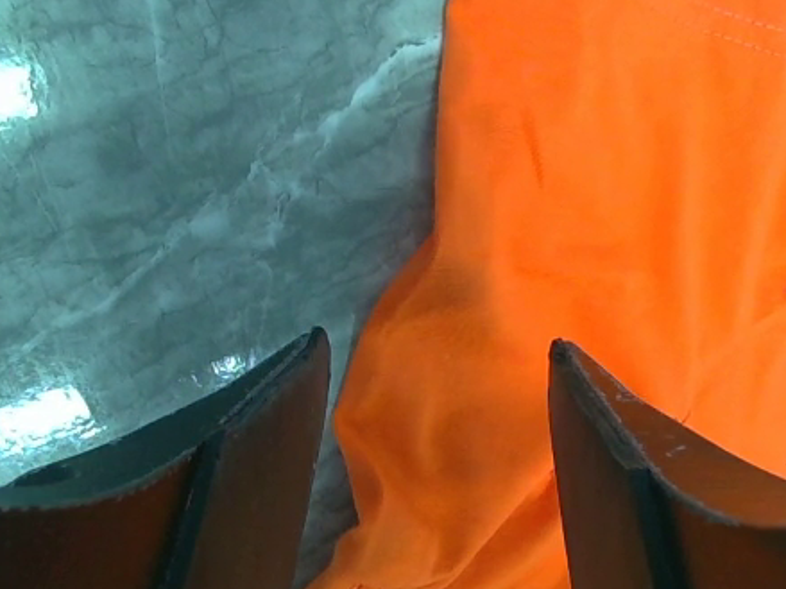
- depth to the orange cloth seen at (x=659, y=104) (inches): 7.8
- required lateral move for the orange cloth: right
